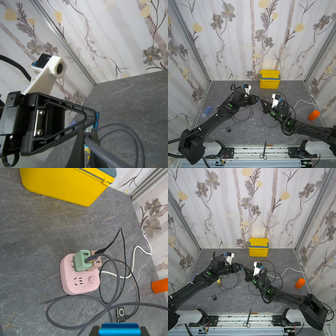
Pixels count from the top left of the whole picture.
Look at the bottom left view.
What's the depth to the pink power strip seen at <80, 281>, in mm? Roughly 347 millimeters.
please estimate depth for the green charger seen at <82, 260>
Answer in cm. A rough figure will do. Roughly 32 centimeters.
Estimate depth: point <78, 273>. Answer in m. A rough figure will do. Roughly 0.35 meters.
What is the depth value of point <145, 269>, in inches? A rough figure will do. Roughly 23 inches.
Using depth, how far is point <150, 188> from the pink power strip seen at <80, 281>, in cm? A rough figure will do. Roughly 67 centimeters.
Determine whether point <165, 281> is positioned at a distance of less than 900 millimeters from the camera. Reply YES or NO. YES.
